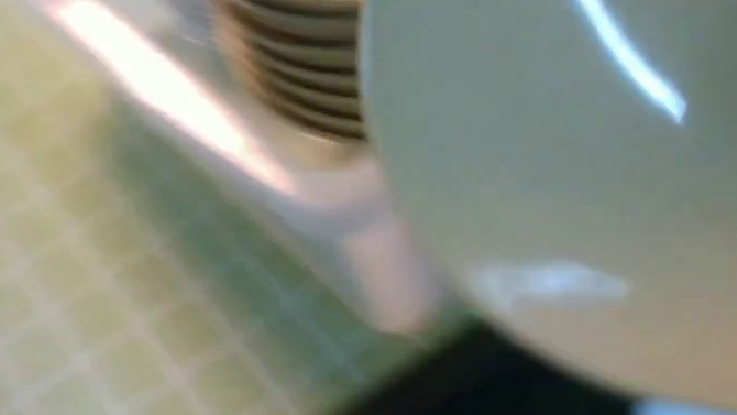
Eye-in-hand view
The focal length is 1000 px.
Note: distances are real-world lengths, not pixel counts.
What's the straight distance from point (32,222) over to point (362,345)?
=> 10 inches.
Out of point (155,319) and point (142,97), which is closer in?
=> Point (142,97).
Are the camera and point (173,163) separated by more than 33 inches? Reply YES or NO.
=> NO.
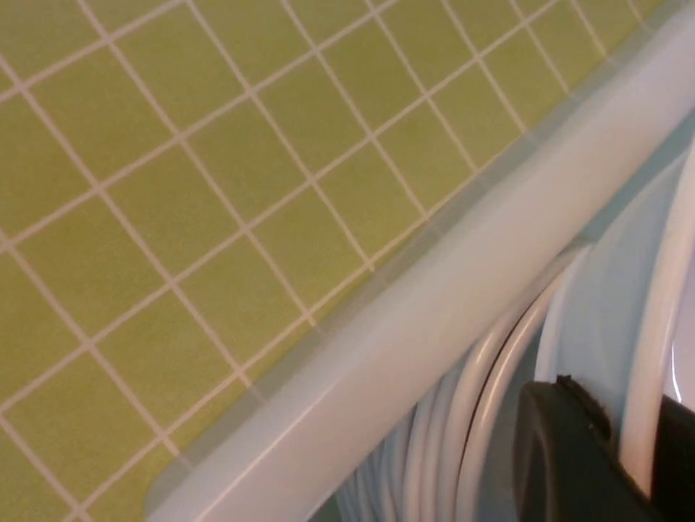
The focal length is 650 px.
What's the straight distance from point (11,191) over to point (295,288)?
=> 5 inches.
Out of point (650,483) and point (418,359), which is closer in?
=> Point (650,483).
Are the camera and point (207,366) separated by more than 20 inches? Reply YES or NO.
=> NO.
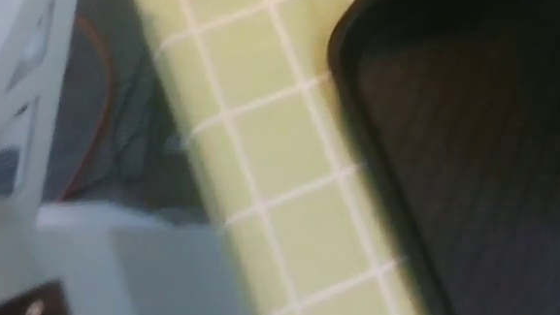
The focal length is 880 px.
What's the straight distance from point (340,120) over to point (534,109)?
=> 4 inches.
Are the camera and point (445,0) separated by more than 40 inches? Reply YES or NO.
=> NO.
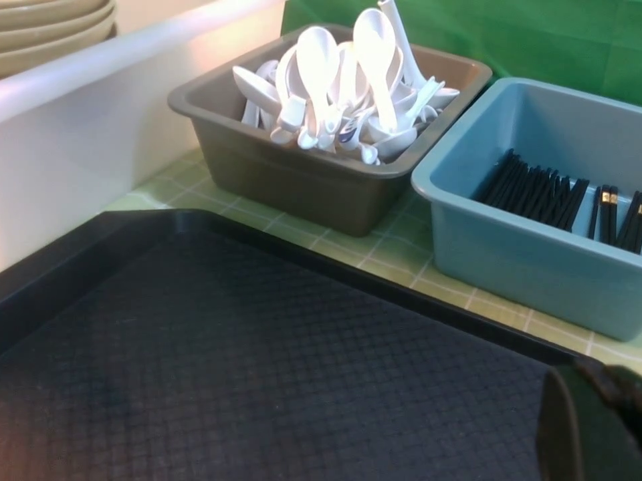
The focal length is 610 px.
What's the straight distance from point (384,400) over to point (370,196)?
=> 7 inches.
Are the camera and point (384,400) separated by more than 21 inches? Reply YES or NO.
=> NO.
